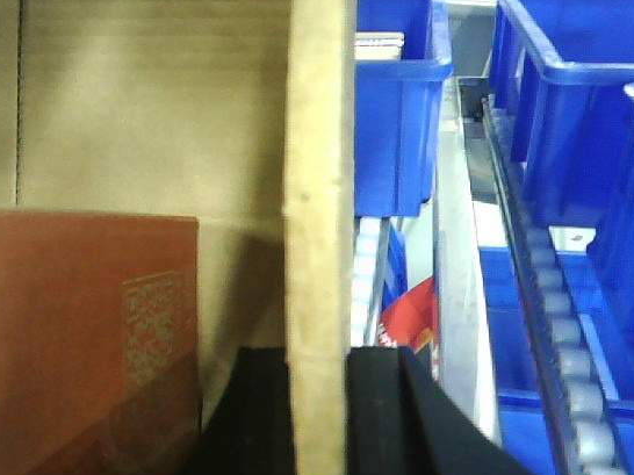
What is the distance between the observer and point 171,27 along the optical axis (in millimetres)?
252

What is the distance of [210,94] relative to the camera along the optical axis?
0.255m

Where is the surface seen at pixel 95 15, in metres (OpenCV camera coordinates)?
(-0.099, -0.099, 0.257)

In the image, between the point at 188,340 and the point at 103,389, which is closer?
the point at 103,389

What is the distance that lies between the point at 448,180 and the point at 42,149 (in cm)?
50.7

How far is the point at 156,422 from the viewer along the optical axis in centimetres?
20.4

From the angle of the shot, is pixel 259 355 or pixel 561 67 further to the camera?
pixel 561 67

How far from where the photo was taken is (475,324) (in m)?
0.502

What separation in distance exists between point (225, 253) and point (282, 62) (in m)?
0.089

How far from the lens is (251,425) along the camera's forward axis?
0.292 ft

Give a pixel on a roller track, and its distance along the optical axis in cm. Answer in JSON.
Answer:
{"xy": [567, 367], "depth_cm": 43.7}

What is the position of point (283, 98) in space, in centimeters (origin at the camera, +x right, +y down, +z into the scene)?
(-1.5, -6.2, 25.4)

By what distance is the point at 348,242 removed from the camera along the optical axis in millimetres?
83

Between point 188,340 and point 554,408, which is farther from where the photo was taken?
point 554,408

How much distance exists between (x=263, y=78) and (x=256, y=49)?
0.012 metres

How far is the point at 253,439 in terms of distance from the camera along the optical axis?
0.086m

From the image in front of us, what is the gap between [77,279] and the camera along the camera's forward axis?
14.6 centimetres

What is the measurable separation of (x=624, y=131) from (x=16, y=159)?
0.475m

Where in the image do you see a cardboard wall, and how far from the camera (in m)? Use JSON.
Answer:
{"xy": [321, 203], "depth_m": 0.076}
